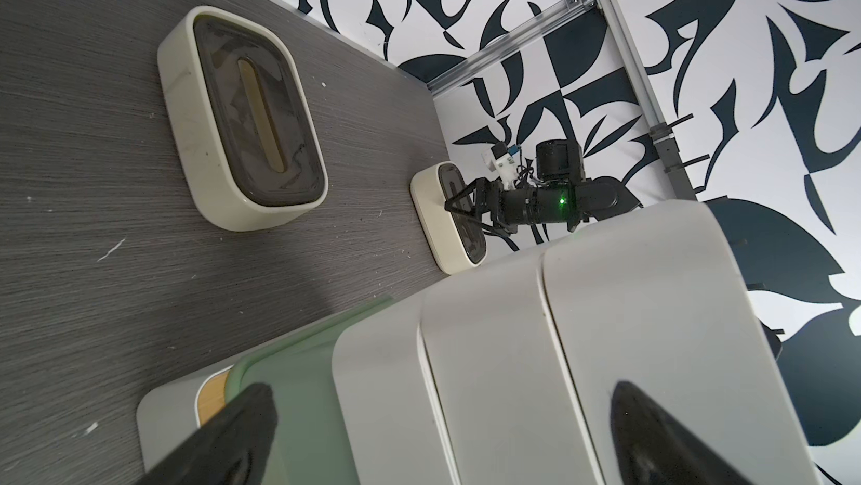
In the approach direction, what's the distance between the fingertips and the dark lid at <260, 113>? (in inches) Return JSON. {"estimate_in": 11.4}
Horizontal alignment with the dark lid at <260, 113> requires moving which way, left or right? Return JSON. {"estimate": "left"}
